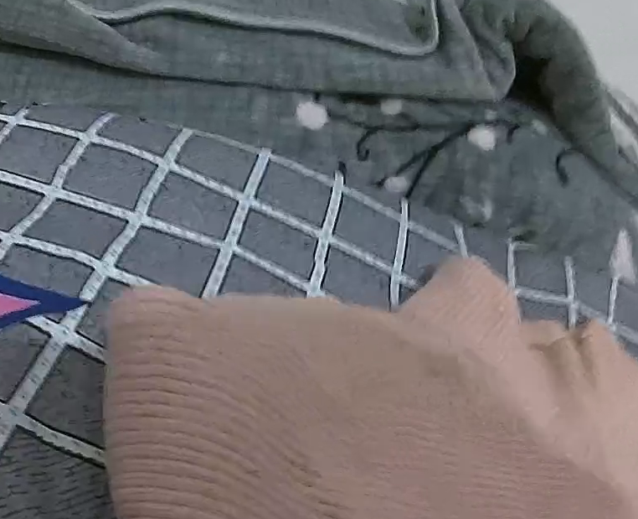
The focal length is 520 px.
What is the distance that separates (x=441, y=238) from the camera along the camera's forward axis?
0.990 feet

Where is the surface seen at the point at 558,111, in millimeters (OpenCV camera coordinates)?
(179, -121, 351)

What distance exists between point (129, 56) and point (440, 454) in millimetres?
272

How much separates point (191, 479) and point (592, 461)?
0.17 meters

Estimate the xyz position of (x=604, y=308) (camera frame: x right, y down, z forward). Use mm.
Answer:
(194, 19, 314)

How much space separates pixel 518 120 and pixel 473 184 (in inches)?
2.77

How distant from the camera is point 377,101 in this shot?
1.072 ft

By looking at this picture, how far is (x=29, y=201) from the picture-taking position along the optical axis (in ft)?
0.66

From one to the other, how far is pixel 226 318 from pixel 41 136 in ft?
0.52

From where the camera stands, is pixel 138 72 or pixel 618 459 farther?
pixel 138 72

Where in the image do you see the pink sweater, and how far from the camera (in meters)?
[412,500], 0.125 meters

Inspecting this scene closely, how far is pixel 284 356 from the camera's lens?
0.485ft

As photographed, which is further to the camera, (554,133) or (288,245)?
(554,133)

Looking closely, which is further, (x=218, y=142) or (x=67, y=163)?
(x=218, y=142)

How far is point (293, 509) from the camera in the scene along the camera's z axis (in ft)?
0.35

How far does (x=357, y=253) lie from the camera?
258 millimetres

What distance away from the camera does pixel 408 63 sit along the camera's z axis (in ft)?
1.07

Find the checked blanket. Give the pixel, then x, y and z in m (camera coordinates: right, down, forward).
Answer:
[161,198], at (-0.070, -0.030, 0.228)

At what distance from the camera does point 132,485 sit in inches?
3.79
